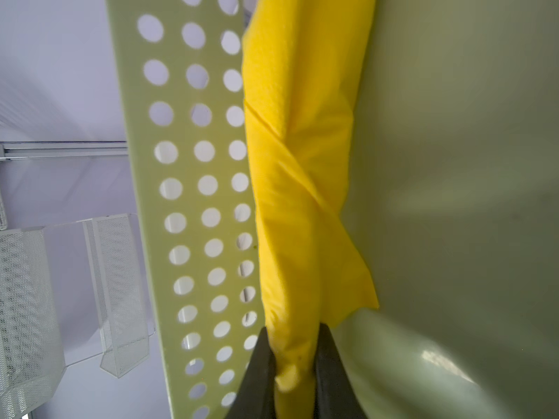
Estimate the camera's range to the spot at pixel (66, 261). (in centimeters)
Approximately 61.1 centimeters.
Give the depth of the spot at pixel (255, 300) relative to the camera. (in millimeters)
Approximately 132 millimeters.
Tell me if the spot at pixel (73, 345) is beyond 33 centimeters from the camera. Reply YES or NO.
YES.
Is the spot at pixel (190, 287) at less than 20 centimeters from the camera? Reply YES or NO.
YES.
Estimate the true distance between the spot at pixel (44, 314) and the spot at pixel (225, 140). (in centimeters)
Approximately 71.8 centimeters.
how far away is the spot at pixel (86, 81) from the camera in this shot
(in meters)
Approximately 0.345 meters.
